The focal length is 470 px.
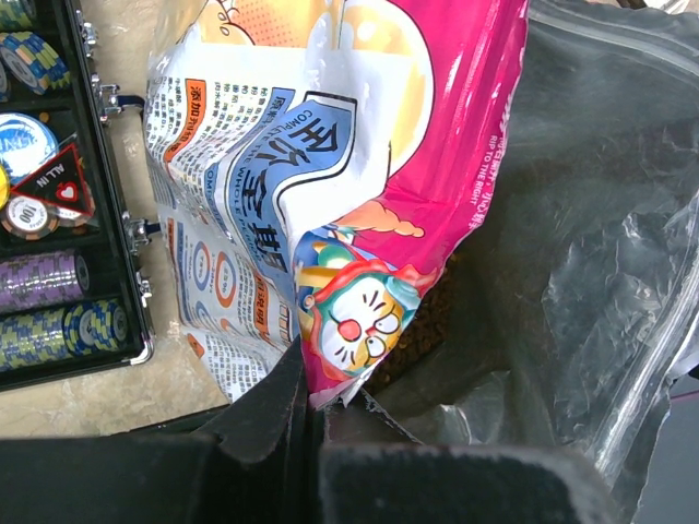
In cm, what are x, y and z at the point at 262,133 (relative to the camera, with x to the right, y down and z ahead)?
(-2.6, -3.8, 13.9)

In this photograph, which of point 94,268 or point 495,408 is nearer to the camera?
point 495,408

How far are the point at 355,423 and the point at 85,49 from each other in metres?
0.337

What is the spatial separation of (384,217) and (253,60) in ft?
0.272

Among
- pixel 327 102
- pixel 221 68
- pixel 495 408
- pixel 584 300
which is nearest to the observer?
pixel 327 102

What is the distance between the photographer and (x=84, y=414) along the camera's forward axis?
1.303ft

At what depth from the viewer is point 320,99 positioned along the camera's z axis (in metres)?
0.128

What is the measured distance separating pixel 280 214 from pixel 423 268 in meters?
0.039

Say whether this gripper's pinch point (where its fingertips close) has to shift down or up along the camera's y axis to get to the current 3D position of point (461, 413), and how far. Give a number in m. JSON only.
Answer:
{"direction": "down", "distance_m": 0.059}

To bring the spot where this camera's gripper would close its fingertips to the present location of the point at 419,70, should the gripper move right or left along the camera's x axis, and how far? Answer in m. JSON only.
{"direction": "right", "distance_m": 0.025}

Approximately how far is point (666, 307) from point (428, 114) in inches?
5.55

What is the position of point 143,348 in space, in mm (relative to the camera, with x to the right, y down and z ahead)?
(-162, 68, 365)

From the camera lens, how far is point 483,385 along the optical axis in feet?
0.928

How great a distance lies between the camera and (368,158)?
0.110 metres

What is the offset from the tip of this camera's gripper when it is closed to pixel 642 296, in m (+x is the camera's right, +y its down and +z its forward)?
(0.131, -0.011, 0.046)

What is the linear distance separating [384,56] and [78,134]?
30.3cm

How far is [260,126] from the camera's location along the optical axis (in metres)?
0.142

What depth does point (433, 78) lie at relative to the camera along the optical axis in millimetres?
104

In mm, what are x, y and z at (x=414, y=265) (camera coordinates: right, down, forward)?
(14, 1, 98)

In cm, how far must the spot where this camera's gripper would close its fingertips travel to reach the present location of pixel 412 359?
23.7

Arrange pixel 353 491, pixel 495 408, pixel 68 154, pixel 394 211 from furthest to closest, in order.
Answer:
1. pixel 68 154
2. pixel 495 408
3. pixel 394 211
4. pixel 353 491

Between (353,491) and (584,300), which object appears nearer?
(353,491)

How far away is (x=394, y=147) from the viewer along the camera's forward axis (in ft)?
0.352

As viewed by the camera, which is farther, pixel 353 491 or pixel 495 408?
pixel 495 408

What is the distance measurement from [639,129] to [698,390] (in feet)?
1.908

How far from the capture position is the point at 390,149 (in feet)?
0.353

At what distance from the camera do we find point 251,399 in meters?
0.092
